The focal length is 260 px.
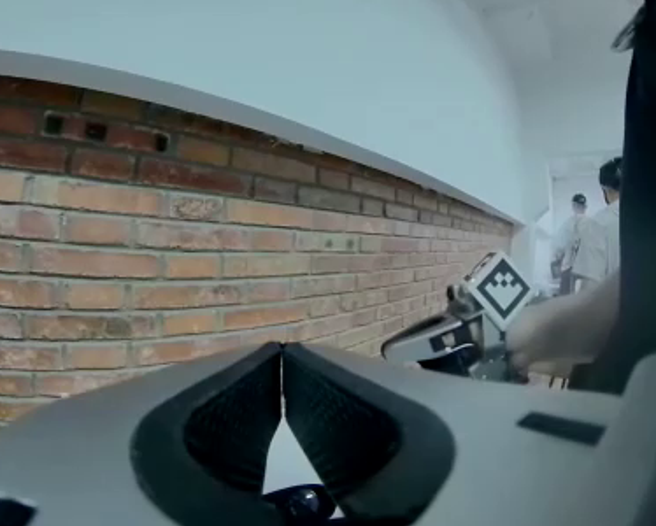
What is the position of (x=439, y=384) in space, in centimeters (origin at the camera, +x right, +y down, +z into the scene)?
(3.5, 3.9, 8.2)

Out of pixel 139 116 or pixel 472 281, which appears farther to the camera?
pixel 139 116

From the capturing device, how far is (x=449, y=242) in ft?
4.32

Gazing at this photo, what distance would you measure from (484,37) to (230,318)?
2.47 meters

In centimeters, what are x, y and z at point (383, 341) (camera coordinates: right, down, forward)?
(20.4, 28.6, 98.8)

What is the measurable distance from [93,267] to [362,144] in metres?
0.59

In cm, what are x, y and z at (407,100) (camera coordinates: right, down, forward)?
(25.2, -45.9, 68.6)

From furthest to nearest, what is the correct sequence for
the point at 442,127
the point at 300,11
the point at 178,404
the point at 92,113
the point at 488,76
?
the point at 488,76 → the point at 442,127 → the point at 300,11 → the point at 92,113 → the point at 178,404

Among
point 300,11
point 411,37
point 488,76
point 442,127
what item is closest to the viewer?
point 300,11

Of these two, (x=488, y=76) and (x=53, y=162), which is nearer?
(x=53, y=162)

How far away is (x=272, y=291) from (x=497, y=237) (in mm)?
2123

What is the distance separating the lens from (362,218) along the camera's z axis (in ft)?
2.65

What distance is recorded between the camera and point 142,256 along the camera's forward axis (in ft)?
1.32

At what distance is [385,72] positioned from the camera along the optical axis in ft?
1.97

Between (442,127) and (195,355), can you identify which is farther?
(442,127)

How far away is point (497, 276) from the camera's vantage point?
299 millimetres

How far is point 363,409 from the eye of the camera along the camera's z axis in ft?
0.25

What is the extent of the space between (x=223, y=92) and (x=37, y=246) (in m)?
0.40

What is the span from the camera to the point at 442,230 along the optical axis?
1.24m

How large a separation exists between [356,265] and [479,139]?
3.212 ft

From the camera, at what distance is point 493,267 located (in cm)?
30.2

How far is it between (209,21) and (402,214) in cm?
84.7

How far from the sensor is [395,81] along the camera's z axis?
0.64m
